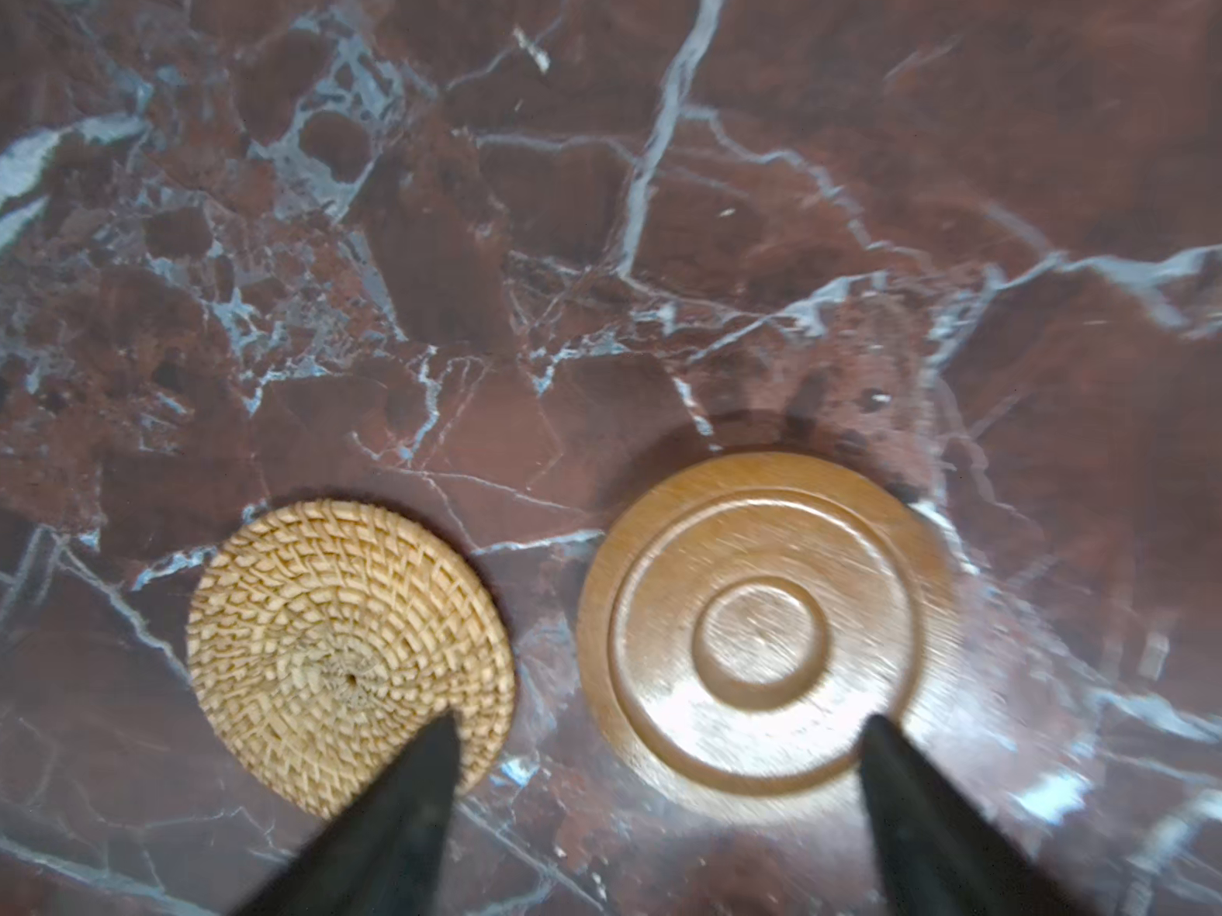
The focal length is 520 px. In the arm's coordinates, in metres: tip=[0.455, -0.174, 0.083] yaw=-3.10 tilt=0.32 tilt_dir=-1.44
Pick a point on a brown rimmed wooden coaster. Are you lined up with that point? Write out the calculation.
Brown rimmed wooden coaster: pixel (763, 630)
Going straight down, the gripper lands at: (663, 602)
Offset right in the image ≈ 0.030 m
Offset up in the image ≈ -0.009 m
Image right, in the arm's axes = (cos(yaw), sin(yaw)) = (cos(-3.10), sin(-3.10)) = (-0.999, -0.042)
Image up, in the arm's axes = (-sin(yaw), cos(yaw)) = (0.042, -0.999)
Move = offset right * image right + offset up * image up = 0.030 * (-0.999, -0.042) + (-0.009) * (0.042, -0.999) = (-0.030, 0.008) m
Goal = tip + move = (0.455, -0.174) + (-0.030, 0.008) = (0.425, -0.166) m
Distance to move = sqrt((-0.030)^2 + 0.008^2) = 0.031 m
Lined up (within 0.02 m)? 0.031 >= 0.02, so no
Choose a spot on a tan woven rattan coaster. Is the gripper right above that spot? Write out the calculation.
Tan woven rattan coaster: pixel (351, 654)
Going straight down, the gripper lands at: (663, 602)
Offset right in the image ≈ -0.099 m
Offset up in the image ≈ -0.020 m
Image right, in the arm's axes = (cos(yaw), sin(yaw)) = (cos(-3.10), sin(-3.10)) = (-0.999, -0.042)
Image up, in the arm's axes = (-sin(yaw), cos(yaw)) = (0.042, -0.999)
Move = offset right * image right + offset up * image up = -0.099 * (-0.999, -0.042) + (-0.020) * (0.042, -0.999) = (0.098, 0.024) m
Goal = tip + move = (0.455, -0.174) + (0.098, 0.024) = (0.553, -0.150) m
Distance to move = sqrt(0.098^2 + 0.024^2) = 0.101 m
Lined up (within 0.02 m)? 0.101 >= 0.02, so no
